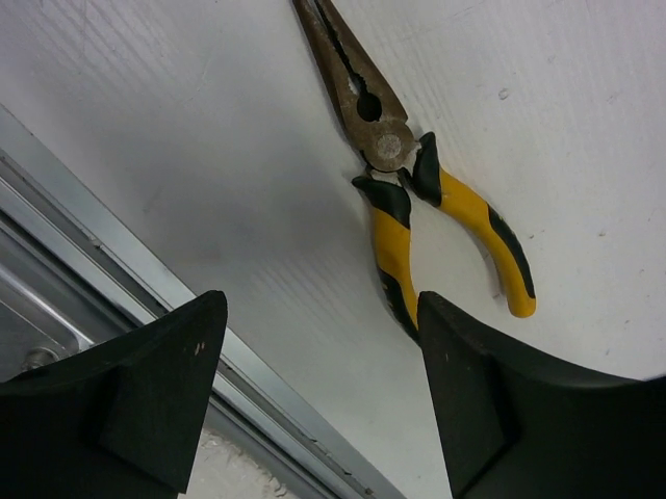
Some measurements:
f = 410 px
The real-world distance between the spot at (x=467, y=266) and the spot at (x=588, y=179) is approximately 2.6 in.
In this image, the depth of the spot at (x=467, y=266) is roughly 7.5 in.
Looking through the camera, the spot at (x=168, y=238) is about 6.2 in away.
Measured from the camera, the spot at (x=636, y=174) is 7.3 in away.
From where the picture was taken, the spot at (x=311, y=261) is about 6.8 in away.
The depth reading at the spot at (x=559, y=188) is 7.1 in.
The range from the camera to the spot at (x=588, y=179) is 7.2 in.
